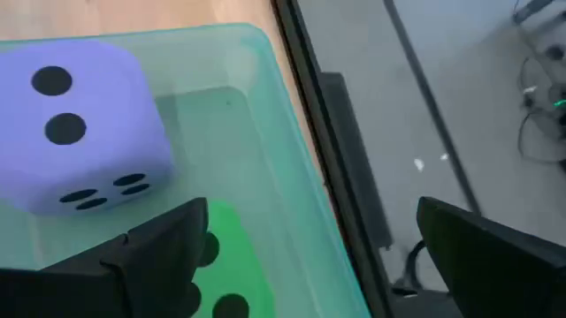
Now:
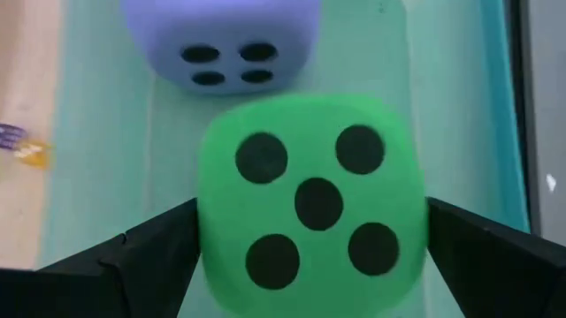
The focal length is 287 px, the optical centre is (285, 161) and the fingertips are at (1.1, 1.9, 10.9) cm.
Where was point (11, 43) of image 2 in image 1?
out of view
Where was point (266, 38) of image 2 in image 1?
[134, 171]
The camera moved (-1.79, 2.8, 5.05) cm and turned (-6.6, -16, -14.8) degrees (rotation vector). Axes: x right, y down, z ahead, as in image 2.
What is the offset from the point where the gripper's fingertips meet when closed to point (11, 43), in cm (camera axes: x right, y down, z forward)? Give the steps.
Same point in image 1: out of view, so can't triangulate
Depth ≈ 17.8 cm
Right of the camera ≈ -17.2 cm
Down from the camera ≈ -7.4 cm
From the fingertips = (right, down, depth) − fingertips = (-17.2, -7.4, 17.8) − (1.1, 1.9, 10.9) = (-18.3, -9.3, 6.9) cm
Would closing now pinch that exact spot? no
